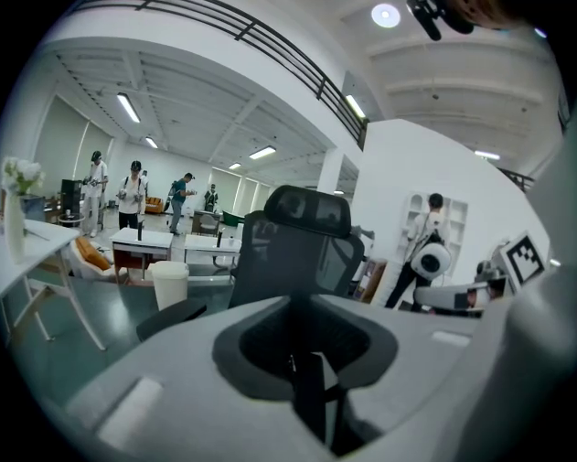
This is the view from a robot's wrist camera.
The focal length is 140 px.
Query: Camera distance of the spot at (372, 222)?
A) 5.0 metres
B) 10.6 metres
C) 2.4 metres
Result: C) 2.4 metres
Query: Which has the larger distance to the camera, the spot at (283, 102) or the spot at (338, 158)?
A) the spot at (283, 102)
B) the spot at (338, 158)
Result: B) the spot at (338, 158)
Query: Need depth of the spot at (311, 284) from the camera.
A) 0.5 metres
B) 0.9 metres
Result: A) 0.5 metres
Query: From where the camera stands, is the spot at (256, 127) or the spot at (181, 283) closer?
A) the spot at (181, 283)
B) the spot at (256, 127)
Result: A) the spot at (181, 283)
Query: What is the Euclidean distance between the spot at (181, 283) and the spot at (372, 222)?
A) 2.9 metres
B) 1.6 metres
C) 9.4 metres
D) 5.2 metres
Result: A) 2.9 metres
Query: 3 metres: is the spot at (256, 167) farther than that from the camera?
A) No
B) Yes
Result: B) Yes
